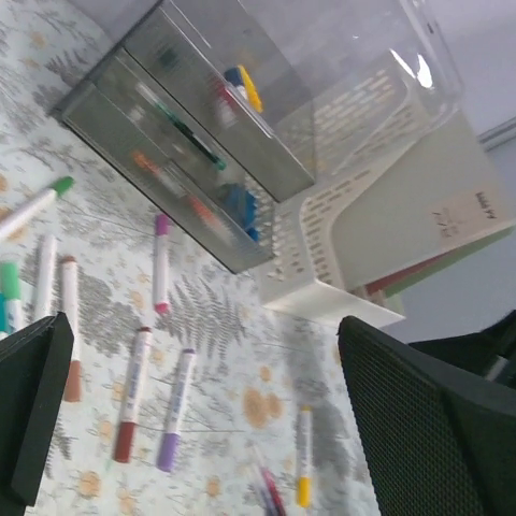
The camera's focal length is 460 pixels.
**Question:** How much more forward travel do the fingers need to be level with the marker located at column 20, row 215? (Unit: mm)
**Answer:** 191 millimetres

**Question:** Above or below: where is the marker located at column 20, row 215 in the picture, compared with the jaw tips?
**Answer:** above

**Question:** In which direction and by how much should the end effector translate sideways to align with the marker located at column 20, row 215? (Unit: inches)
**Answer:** 6.0 inches to the left

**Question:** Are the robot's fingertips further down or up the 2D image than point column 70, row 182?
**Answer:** down

